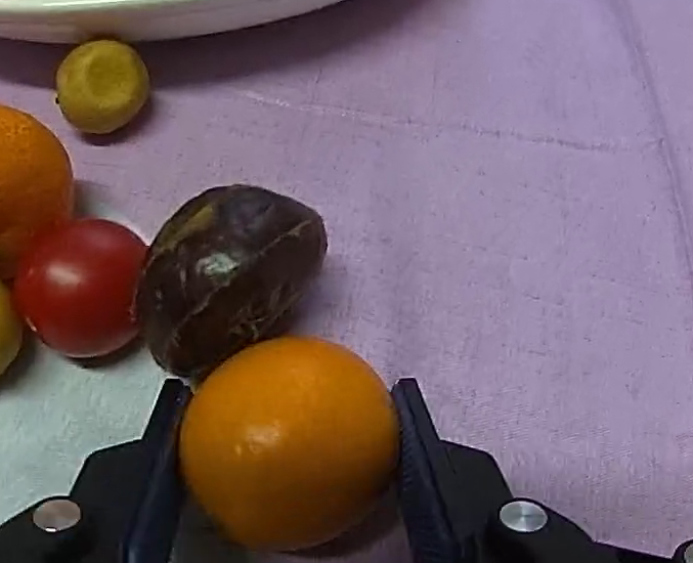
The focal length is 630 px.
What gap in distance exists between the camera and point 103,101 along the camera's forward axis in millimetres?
154

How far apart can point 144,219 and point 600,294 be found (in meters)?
0.12

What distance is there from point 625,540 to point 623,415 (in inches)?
1.17

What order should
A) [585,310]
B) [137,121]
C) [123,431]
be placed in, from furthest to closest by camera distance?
[137,121], [585,310], [123,431]

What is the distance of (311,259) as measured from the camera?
0.12m

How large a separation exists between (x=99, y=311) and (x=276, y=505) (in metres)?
0.05

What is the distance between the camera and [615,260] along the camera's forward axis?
0.16m

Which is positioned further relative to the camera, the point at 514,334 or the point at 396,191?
the point at 396,191

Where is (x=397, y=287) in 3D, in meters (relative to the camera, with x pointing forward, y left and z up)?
(0.149, -0.012, -0.001)

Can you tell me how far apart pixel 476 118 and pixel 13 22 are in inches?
5.49

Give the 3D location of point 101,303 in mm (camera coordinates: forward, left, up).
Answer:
(119, 48, -5)

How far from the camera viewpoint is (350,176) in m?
0.17

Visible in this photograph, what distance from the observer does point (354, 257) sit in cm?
15.3

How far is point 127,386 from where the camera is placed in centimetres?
13.1

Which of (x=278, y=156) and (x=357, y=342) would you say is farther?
(x=278, y=156)

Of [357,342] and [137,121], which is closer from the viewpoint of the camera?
[357,342]

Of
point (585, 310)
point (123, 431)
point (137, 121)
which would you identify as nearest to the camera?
point (123, 431)

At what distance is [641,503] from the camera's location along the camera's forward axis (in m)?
0.12

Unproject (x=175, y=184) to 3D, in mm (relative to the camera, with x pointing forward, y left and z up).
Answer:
(160, 45, 25)

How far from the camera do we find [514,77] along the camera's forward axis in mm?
194

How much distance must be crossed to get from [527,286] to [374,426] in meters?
0.07

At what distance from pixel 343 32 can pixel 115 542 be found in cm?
17.5

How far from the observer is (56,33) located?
0.516 ft
